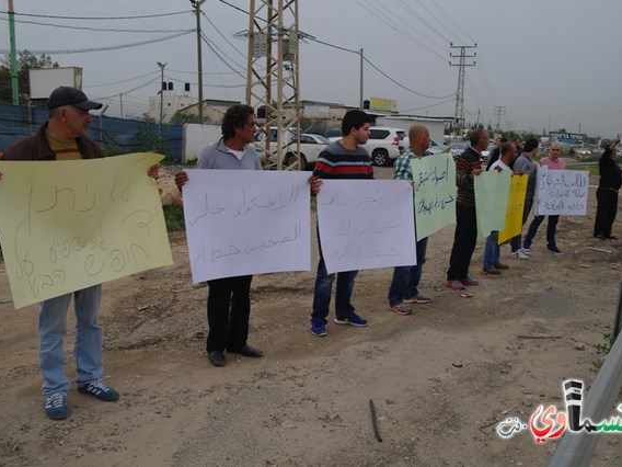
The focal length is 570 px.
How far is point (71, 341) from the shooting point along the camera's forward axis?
4.81m

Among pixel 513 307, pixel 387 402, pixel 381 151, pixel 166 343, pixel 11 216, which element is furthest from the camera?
pixel 381 151

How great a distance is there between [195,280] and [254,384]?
85cm

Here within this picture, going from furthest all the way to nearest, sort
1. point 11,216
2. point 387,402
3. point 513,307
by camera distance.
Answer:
point 513,307 > point 387,402 > point 11,216

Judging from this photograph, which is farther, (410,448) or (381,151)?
(381,151)

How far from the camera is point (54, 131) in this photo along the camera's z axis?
10.9ft

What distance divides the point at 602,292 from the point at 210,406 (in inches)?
210

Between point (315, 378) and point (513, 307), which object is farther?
point (513, 307)

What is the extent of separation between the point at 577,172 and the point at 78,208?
328 inches

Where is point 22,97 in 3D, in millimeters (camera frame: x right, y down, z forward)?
(-17117, -8087, 33658)

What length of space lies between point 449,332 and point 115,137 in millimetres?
17687

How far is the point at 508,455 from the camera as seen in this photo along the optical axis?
10.5 ft

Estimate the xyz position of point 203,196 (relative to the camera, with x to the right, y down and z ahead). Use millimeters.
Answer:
(-766, -261, 4029)

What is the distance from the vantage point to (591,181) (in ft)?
83.3

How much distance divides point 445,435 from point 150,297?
12.7ft

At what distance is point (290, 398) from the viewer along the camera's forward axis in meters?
3.81

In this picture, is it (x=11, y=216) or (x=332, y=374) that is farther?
(x=332, y=374)

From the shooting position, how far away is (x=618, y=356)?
2.31 metres

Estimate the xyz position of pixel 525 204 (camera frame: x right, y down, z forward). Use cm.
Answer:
(319, -43, 845)

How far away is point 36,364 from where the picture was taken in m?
4.27

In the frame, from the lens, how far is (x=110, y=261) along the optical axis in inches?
139

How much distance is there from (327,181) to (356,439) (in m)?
2.16

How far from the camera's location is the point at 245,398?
12.4ft
